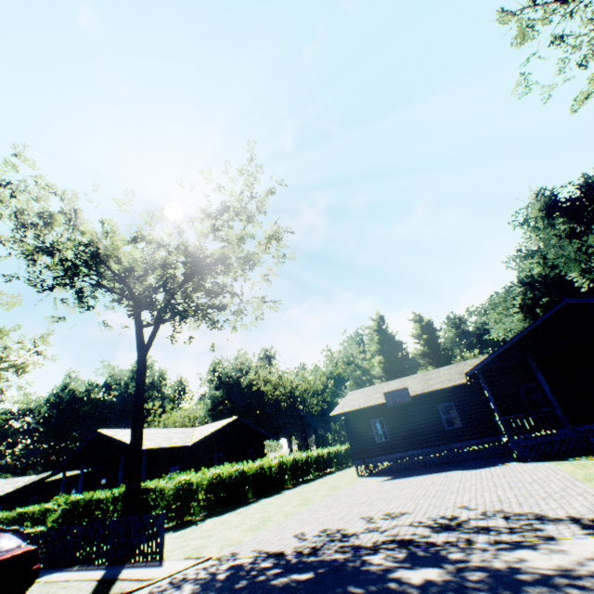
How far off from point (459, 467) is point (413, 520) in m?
10.9

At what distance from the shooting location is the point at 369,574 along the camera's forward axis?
209 inches

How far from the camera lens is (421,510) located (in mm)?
9258

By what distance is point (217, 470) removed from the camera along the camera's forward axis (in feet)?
64.0

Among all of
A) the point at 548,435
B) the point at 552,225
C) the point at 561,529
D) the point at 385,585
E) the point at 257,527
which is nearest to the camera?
the point at 385,585

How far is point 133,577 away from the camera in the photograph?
7738 millimetres

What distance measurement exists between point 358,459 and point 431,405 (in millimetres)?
6758

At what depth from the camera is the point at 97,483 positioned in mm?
29844

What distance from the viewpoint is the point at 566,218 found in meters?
29.4

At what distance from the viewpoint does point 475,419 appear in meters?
19.7

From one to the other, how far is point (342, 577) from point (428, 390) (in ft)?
56.7

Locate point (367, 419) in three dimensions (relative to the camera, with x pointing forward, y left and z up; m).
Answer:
(22.89, -5.40, -9.48)

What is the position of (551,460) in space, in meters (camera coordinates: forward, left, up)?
(13.23, -11.35, -7.30)

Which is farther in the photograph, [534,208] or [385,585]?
[534,208]

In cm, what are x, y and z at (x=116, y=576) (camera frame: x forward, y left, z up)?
(812, 494, -766)

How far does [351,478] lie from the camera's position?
22.0 meters

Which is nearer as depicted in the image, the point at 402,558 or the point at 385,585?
the point at 385,585

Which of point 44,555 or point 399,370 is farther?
point 399,370

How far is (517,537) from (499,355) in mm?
12321

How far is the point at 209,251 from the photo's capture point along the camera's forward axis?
19609 millimetres

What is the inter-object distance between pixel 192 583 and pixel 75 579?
5018 millimetres

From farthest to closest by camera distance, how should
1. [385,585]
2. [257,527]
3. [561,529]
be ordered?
1. [257,527]
2. [561,529]
3. [385,585]

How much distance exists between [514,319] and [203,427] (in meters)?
34.4
